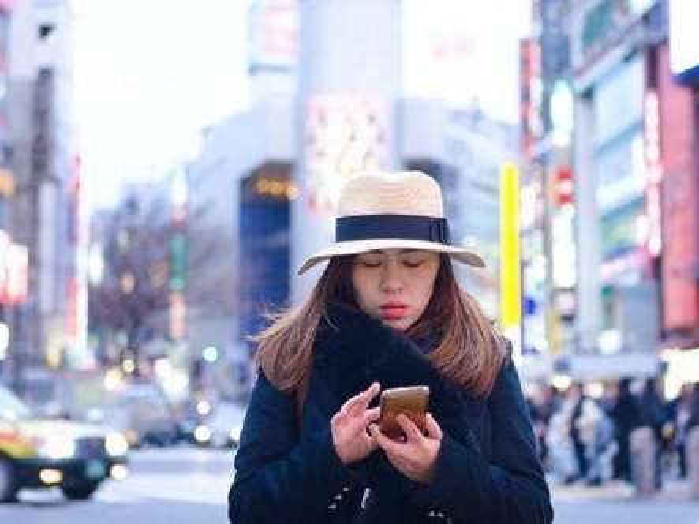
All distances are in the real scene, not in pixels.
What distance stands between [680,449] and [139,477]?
28.7 feet

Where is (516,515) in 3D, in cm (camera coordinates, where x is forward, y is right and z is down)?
(357, 31, 46)

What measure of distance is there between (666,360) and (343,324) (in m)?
52.2

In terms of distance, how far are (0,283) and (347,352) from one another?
2847 inches

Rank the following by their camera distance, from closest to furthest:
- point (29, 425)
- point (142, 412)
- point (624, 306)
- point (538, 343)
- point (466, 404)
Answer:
point (466, 404) < point (29, 425) < point (142, 412) < point (624, 306) < point (538, 343)

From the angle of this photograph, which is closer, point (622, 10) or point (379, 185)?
point (379, 185)

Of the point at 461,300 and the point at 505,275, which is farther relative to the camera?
the point at 505,275

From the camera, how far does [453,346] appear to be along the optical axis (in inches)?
144

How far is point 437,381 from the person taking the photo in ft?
11.7

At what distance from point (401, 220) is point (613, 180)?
68282mm

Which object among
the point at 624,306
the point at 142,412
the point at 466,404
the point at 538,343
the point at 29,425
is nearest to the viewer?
the point at 466,404

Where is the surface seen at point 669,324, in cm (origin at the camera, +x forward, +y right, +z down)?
(6329, 1043, 203)

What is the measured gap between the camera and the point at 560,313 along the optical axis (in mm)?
71870

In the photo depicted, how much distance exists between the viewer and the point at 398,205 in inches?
147

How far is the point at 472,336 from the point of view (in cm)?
370

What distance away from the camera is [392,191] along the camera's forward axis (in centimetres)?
375

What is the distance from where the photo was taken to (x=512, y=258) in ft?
249

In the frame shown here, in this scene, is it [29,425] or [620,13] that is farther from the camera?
[620,13]

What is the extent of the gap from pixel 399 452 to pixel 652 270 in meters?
62.9

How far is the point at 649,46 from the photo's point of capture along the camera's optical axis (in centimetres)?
6514

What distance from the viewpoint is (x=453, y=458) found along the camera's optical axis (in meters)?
3.44

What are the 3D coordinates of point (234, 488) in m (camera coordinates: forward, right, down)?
(3.69, -0.22, 0.43)

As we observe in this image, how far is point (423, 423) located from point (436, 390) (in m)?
0.15
